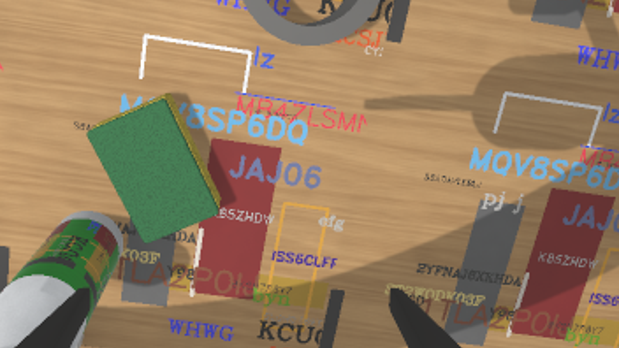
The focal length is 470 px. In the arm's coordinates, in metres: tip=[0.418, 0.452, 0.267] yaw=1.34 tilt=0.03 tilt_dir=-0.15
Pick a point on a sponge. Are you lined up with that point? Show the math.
Sponge: at (155, 167)
Going straight down, the gripper lands at: (243, 100)
Gap right in the image ≈ -0.068 m
Gap up in the image ≈ -0.049 m
Image right, in the arm's axes = (cos(yaw), sin(yaw)) = (cos(1.34), sin(1.34)) = (0.229, 0.973)
Image up, in the arm's axes = (-sin(yaw), cos(yaw)) = (-0.973, 0.229)
Move = gap right × image right + gap up × image up = -0.068 × (0.229, 0.973) + (-0.049) × (-0.973, 0.229) = (0.032, -0.077) m
Goal = tip + move = (0.418, 0.452) + (0.032, -0.077) = (0.450, 0.375) m
Distance to move = √(0.032² + (-0.077)²) = 0.083 m
Lined up (within 0.02 m)? 0.083 ≥ 0.02, so no
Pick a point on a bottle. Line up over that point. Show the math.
Bottle: at (50, 283)
Going straight down, the gripper lands at: (243, 100)
Gap right in the image ≈ -0.123 m
Gap up in the image ≈ -0.102 m
Image right, in the arm's axes = (cos(yaw), sin(yaw)) = (cos(1.34), sin(1.34)) = (0.229, 0.973)
Image up, in the arm's axes = (-sin(yaw), cos(yaw)) = (-0.973, 0.229)
Move = gap right × image right + gap up × image up = -0.123 × (0.229, 0.973) + (-0.102) × (-0.973, 0.229) = (0.071, -0.143) m
Goal = tip + move = (0.418, 0.452) + (0.071, -0.143) = (0.489, 0.309) m
Distance to move = √(0.071² + (-0.143)²) = 0.160 m
Already lined up (within 0.02 m)? 0.160 ≥ 0.02, so no
